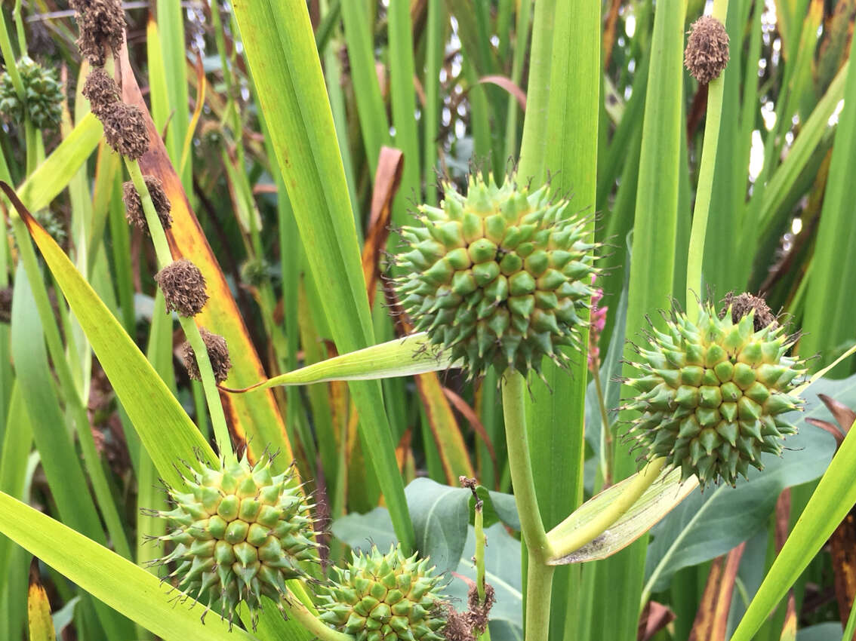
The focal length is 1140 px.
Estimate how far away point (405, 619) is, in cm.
17.2
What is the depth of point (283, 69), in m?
0.193
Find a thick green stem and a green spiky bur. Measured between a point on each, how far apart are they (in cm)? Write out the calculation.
Thick green stem: pixel (533, 587), depth: about 16.7 cm
Green spiky bur: pixel (498, 276), depth: about 14.3 cm
Offset across the image: about 4.2 cm
Depth offset = 16.7 - 14.3 = 2.4 cm
Straight-line distance = sqrt(offset across the image^2 + depth offset^2) = sqrt(4.2^2 + 2.4^2) = 4.8 cm
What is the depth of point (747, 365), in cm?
15.5
